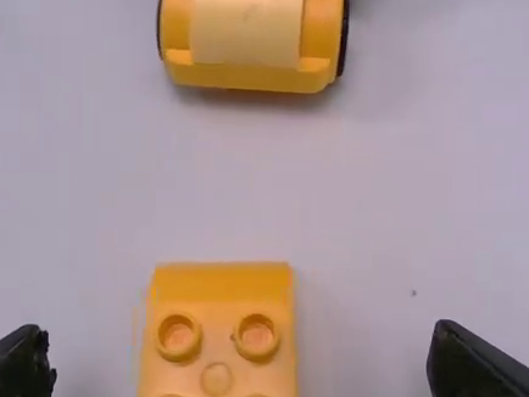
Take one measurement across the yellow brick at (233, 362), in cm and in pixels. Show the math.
Physical span ~ 3.1 cm
Edge pixels: (140, 362), (295, 362)
Span in pixels = 295 - 140 = 155 px
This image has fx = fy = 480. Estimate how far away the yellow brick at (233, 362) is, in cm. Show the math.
Distance from the camera = focal length * physical span / span in pixels = 480 * 3.1 / 155 = 9.6 cm
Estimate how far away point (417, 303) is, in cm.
12.1
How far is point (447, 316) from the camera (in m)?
0.119
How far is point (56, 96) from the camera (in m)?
0.172
